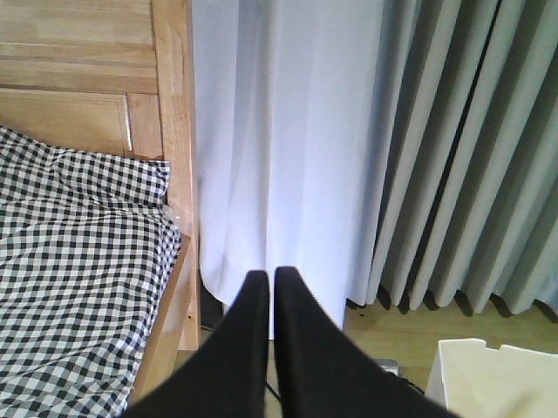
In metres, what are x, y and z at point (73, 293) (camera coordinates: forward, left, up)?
(0.691, 0.312, -0.164)

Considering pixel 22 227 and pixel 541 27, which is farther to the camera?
pixel 541 27

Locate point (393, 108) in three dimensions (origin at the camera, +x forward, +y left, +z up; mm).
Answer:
(1078, -305, 205)

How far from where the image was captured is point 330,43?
94.2cm

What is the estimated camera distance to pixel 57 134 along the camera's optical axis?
0.931 m

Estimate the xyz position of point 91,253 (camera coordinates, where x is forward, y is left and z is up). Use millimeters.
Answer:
(755, 311, -110)

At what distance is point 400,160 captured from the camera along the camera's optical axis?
115.2cm

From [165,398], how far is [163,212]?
91.2cm

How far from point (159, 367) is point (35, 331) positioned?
9.64 inches

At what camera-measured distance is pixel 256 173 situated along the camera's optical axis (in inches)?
41.33

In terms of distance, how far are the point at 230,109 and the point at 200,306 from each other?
548 mm

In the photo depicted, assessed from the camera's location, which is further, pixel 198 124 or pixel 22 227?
pixel 198 124

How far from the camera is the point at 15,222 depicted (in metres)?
0.768

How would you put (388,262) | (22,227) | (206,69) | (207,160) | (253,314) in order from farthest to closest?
(388,262)
(207,160)
(206,69)
(22,227)
(253,314)

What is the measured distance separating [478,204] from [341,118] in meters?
0.523

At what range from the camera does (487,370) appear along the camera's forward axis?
750 mm

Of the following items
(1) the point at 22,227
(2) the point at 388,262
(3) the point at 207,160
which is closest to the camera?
(1) the point at 22,227

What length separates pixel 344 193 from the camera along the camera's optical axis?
3.520 ft

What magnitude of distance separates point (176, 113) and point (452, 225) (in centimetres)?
89.1

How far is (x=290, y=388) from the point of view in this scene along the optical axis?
0.078 metres

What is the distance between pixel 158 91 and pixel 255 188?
32.8 centimetres

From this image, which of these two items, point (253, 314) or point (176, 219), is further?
point (176, 219)

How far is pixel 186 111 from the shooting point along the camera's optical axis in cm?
89.9
